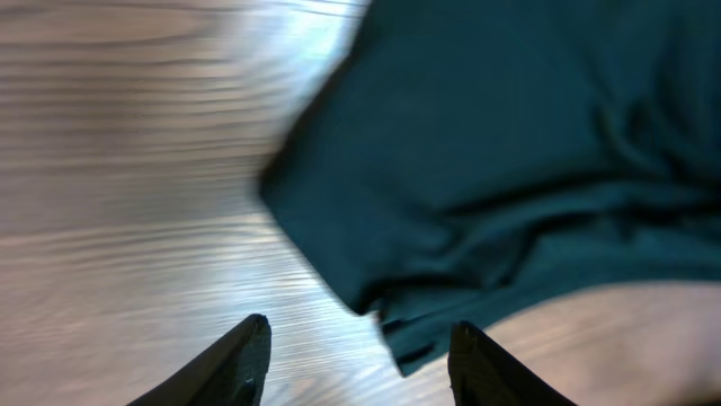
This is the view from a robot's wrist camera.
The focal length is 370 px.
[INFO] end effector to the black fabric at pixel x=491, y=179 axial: 19.2 cm
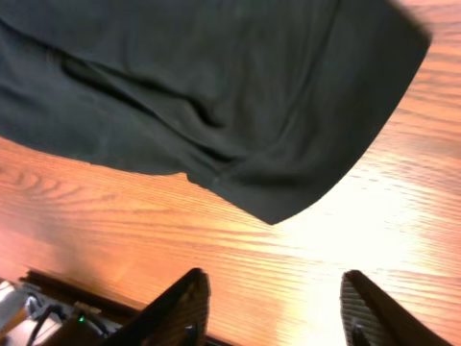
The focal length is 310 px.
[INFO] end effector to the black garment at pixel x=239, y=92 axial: 15.0 cm
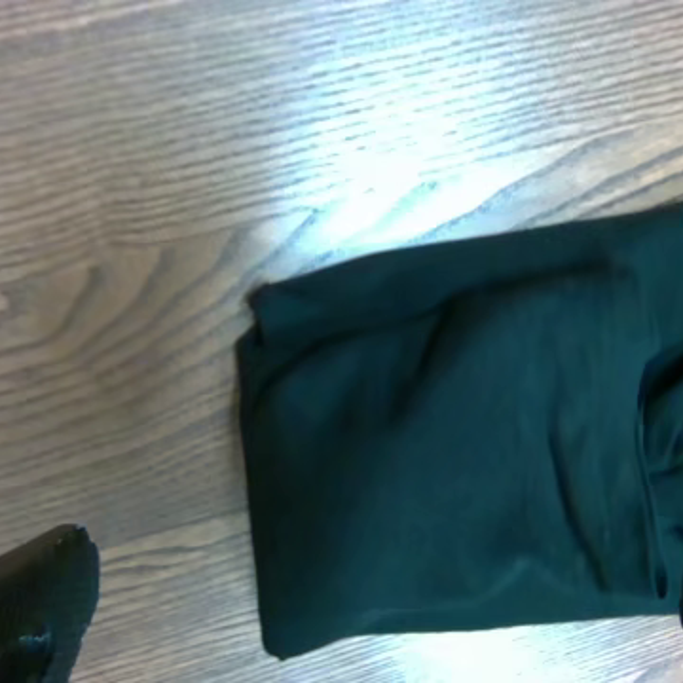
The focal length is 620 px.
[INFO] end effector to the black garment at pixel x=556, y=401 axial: 14.1 cm
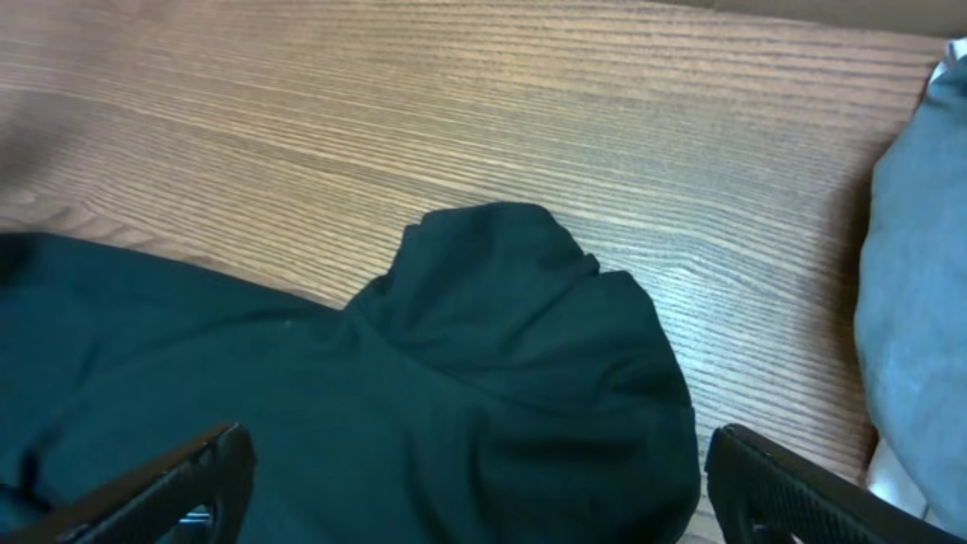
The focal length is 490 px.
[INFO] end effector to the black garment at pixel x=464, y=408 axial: 15.0 cm
